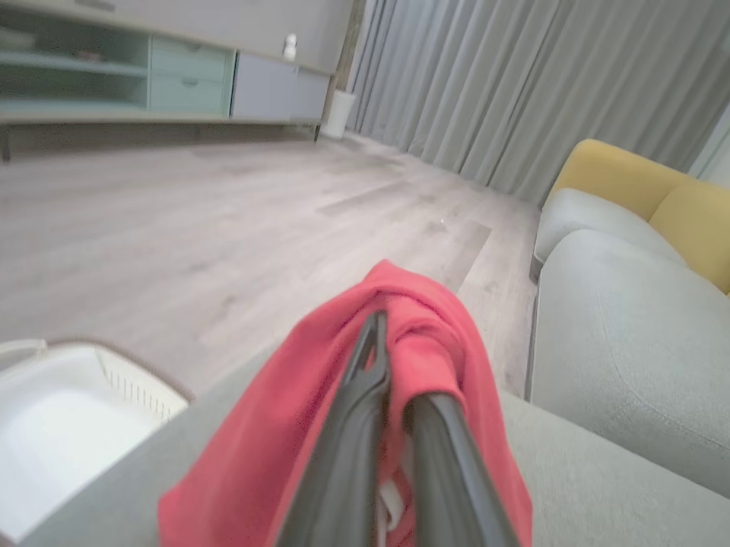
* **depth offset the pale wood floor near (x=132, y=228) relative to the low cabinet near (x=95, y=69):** -26 centimetres
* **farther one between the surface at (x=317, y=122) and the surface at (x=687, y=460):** the surface at (x=317, y=122)
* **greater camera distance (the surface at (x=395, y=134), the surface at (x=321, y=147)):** the surface at (x=395, y=134)
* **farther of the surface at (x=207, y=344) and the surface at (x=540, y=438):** the surface at (x=207, y=344)
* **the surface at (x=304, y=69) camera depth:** 241 centimetres
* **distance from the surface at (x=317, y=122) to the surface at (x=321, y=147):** 19 centimetres
